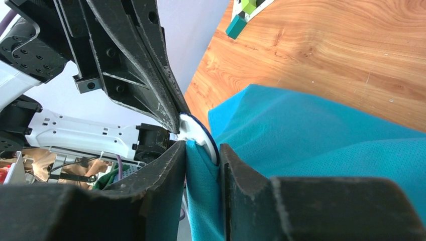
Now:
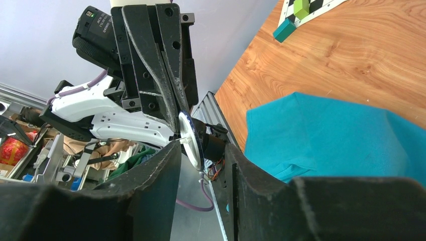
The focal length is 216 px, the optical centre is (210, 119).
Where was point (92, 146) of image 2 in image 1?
[58, 170]
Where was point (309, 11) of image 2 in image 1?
[256, 5]
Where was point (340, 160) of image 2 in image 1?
[289, 145]
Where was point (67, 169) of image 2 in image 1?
hidden
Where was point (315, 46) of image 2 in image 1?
[264, 37]
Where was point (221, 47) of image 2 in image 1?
[181, 52]
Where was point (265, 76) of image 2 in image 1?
[224, 74]
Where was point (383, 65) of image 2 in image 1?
[322, 45]
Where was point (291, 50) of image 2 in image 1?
[243, 45]
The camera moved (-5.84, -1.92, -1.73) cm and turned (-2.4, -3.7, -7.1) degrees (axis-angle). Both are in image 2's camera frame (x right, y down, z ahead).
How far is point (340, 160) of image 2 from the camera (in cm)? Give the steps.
Same point in image 1: (289, 145)
Lens distortion: small
Corrected for the turn = (289, 145) rotated by (2.4, 3.7, 7.1) degrees = (301, 147)
Parallax in x = 301 - 340 = -39 px
Pixels from centre = 301 - 210 = 91 px
Depth = (focal length · move right - pixels from centre · move ahead) / parallax = (216 · (-5.84) - 91 · (-1.73)) / (-39) = (-1261.44 - (-157.43)) / (-39) = -1104.01 / (-39) = 28.3 cm
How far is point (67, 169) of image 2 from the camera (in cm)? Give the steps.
Same point in image 1: hidden, so can't triangulate
Depth ≈ 79.8 cm
